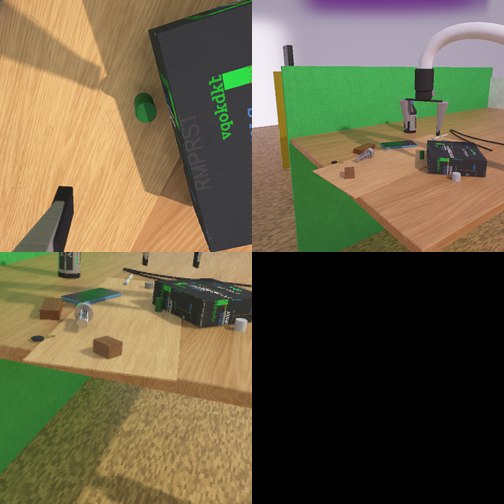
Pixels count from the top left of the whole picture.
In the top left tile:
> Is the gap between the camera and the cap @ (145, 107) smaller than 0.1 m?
No.
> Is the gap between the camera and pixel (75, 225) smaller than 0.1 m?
No.
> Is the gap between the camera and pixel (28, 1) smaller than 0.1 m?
No.
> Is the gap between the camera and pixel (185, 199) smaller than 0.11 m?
No.
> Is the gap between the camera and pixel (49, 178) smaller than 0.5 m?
Yes.
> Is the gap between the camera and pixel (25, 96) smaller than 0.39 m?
Yes.
